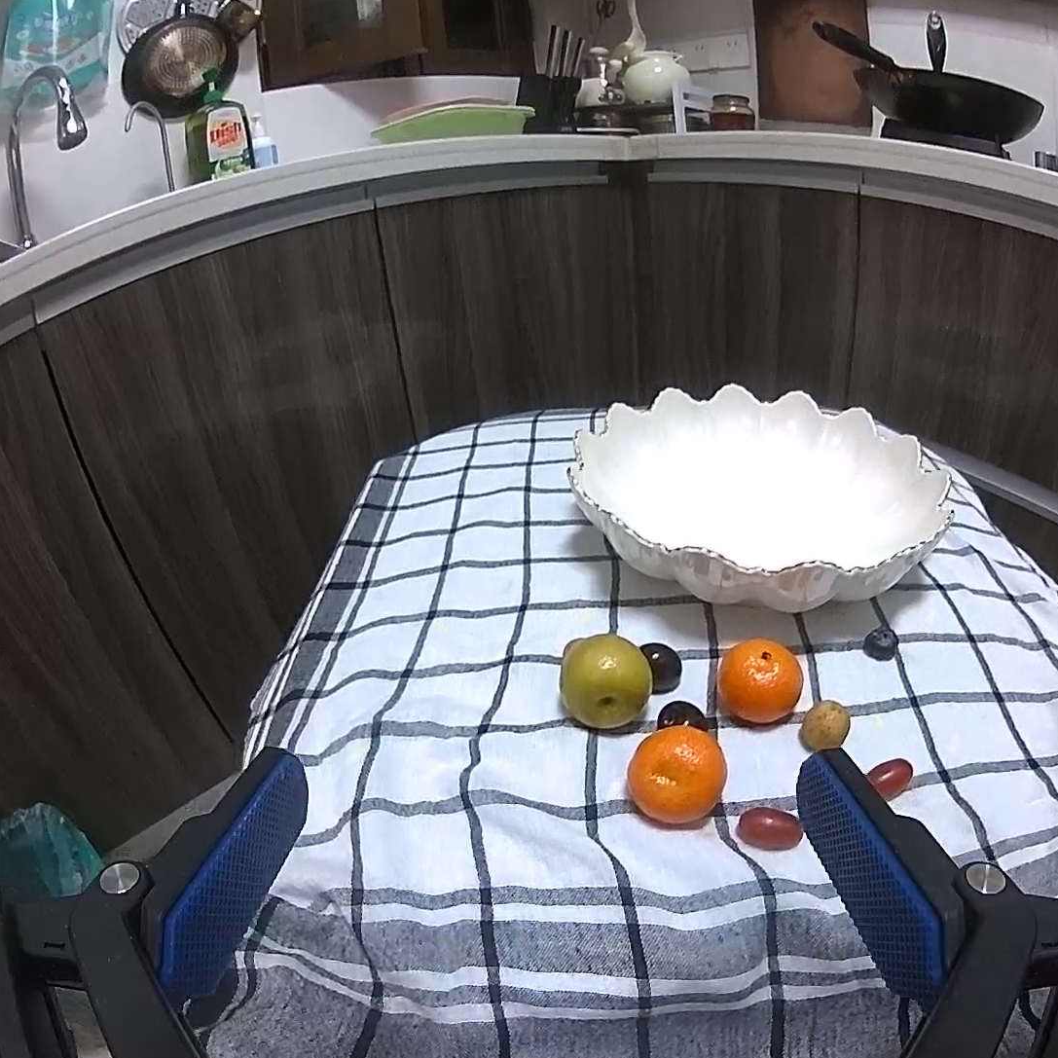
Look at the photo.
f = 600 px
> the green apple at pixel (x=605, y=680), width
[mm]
47 mm.
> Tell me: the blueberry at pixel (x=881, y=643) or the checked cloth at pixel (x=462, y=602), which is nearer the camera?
The blueberry.
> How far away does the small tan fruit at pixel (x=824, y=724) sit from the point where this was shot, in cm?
27.0 cm.
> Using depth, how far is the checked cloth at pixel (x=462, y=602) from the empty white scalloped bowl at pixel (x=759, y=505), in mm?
254 mm.
